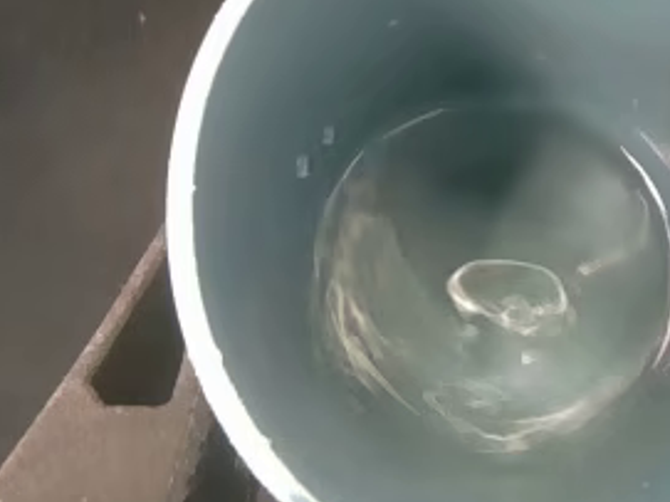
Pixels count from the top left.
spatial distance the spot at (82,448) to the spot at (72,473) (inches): 0.1
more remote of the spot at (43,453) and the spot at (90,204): spot at (90,204)
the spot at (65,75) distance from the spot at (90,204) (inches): 1.5
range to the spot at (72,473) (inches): 3.3
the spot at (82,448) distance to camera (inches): 3.4
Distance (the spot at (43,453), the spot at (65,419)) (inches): 0.2
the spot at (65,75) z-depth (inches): 9.3
